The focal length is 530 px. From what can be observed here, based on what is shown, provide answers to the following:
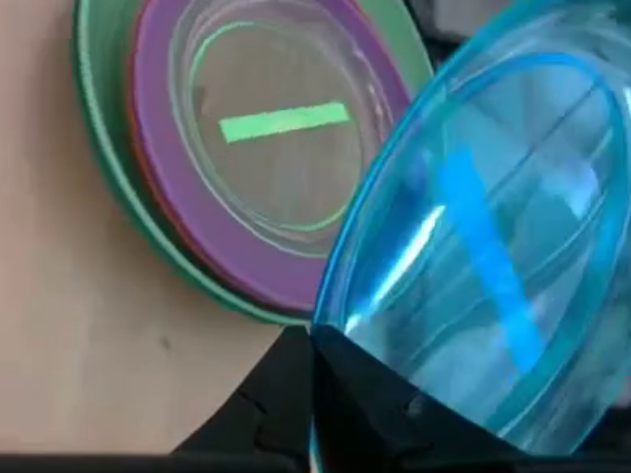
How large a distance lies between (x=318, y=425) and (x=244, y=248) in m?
0.162

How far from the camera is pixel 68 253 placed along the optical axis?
0.755ft

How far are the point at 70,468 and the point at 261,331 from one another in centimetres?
26.8

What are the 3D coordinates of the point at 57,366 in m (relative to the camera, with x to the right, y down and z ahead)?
(-0.114, 0.058, 0.217)

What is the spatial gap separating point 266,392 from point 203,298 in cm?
20.9

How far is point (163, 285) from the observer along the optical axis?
260 mm

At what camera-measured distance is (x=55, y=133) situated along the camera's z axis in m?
0.237

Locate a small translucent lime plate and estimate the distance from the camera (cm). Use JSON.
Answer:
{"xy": [278, 123], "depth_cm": 28.7}

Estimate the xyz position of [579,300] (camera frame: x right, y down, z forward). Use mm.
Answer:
(78, 19, 164)

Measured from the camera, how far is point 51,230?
227mm

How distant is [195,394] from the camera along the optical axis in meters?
0.260

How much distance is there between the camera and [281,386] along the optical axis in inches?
2.94

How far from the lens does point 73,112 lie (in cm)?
24.5

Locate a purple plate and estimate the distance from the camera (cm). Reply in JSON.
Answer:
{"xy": [205, 188], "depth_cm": 23.7}

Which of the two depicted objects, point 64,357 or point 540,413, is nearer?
point 540,413

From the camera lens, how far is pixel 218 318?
10.94 inches

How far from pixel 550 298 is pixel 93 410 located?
190 mm

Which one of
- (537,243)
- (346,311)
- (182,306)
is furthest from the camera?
(182,306)

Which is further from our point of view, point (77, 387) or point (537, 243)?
point (77, 387)
